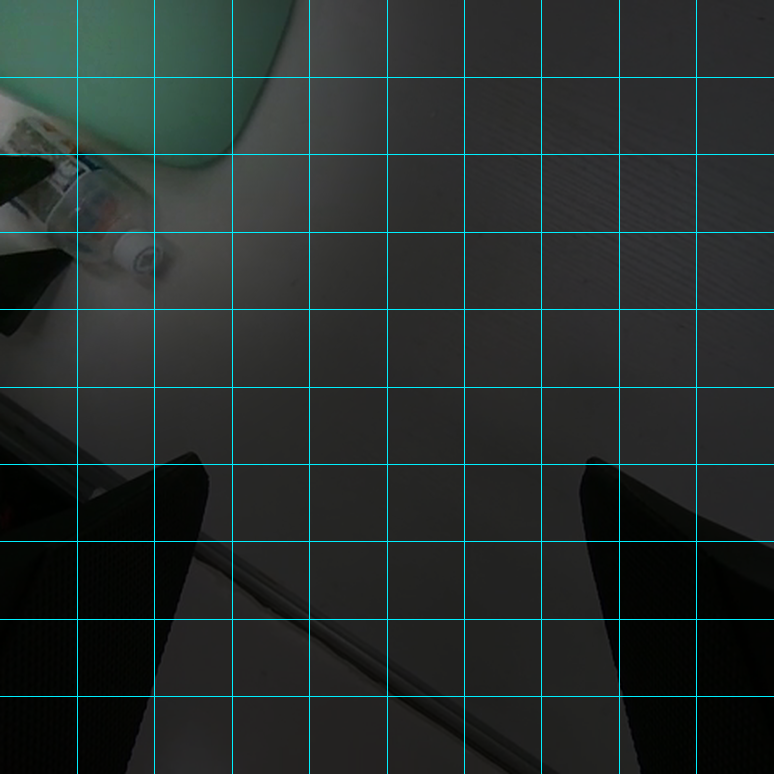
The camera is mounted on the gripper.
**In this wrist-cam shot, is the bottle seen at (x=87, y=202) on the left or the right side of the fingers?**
left

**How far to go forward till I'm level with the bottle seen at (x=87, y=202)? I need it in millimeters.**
299 mm

